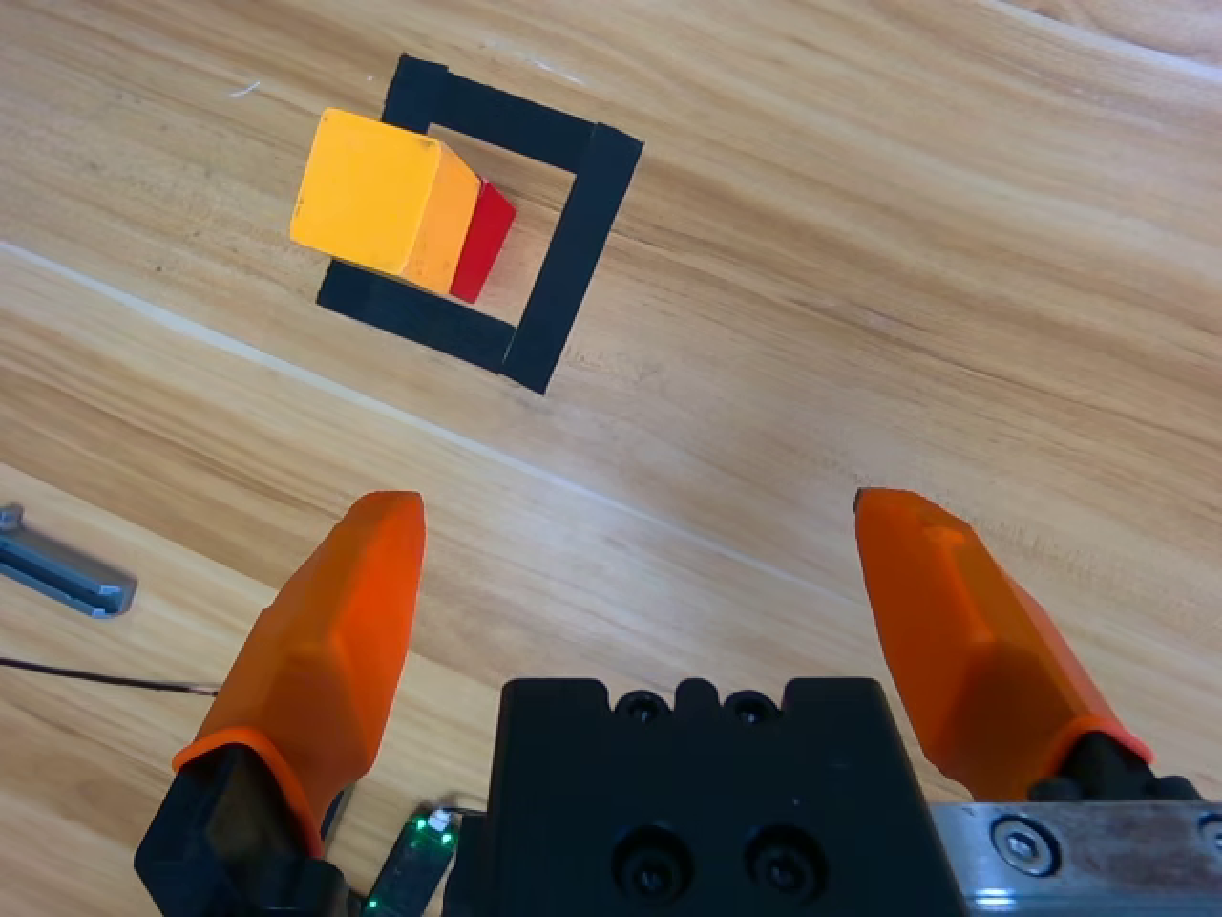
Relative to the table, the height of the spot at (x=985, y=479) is 0.0 cm.
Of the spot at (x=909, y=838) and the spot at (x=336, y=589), the spot at (x=909, y=838) is higher.
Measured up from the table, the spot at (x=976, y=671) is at 18.7 cm.
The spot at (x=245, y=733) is 21.5 cm above the table.
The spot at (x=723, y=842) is 22.7 cm above the table.
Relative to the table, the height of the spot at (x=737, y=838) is 22.6 cm.
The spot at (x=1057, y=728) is 19.8 cm above the table.
